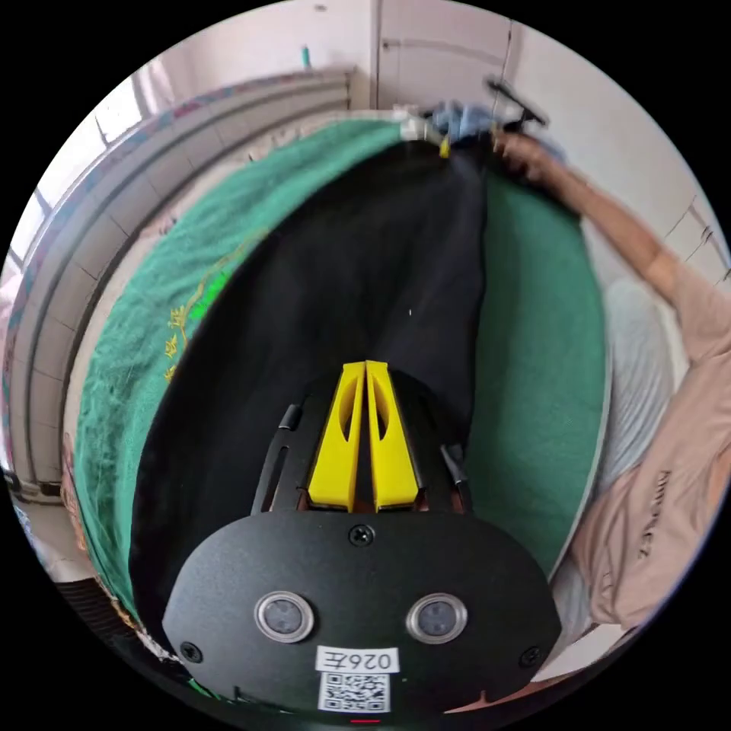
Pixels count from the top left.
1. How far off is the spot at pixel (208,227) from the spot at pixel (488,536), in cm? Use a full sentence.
The distance separating the spot at pixel (488,536) and the spot at pixel (208,227) is roughly 54.4 cm.
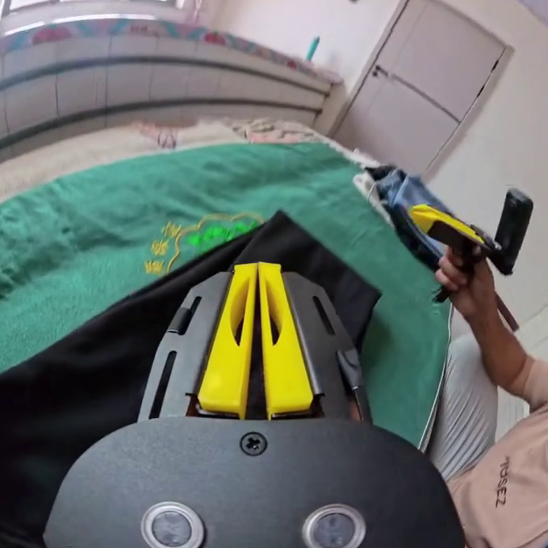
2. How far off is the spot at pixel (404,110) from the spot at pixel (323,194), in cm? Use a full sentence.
The distance separating the spot at pixel (323,194) and the spot at pixel (404,110) is roughly 246.1 cm.
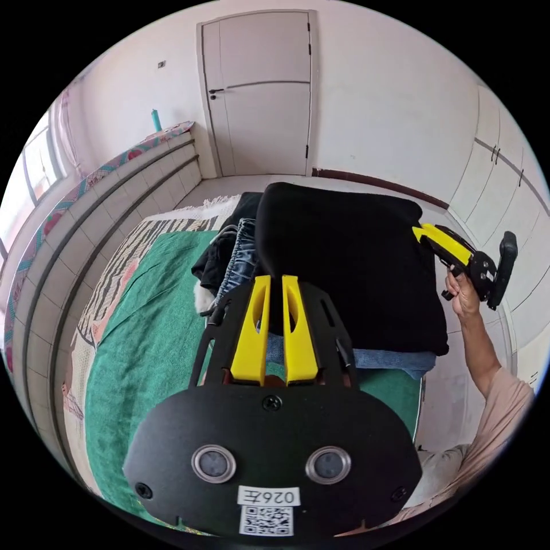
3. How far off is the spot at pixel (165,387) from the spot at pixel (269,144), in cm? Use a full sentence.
The distance separating the spot at pixel (269,144) and the spot at pixel (165,387) is roughly 237.9 cm.
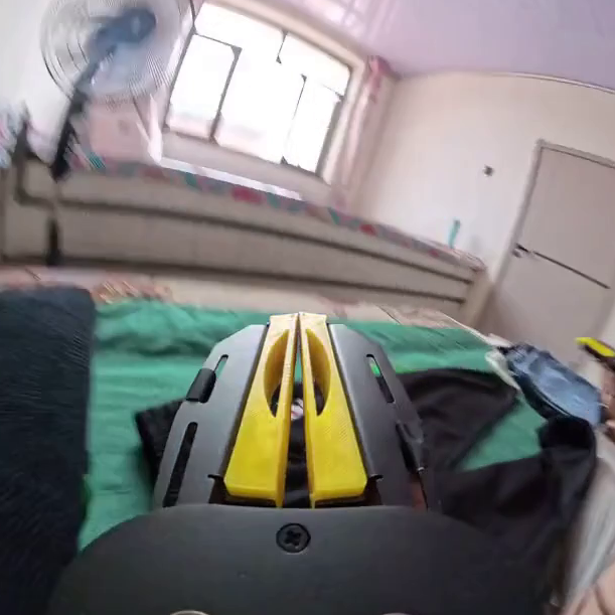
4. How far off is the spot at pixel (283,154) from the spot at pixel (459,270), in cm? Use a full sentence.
The distance separating the spot at pixel (459,270) and the spot at pixel (283,154) is roughly 288.9 cm.
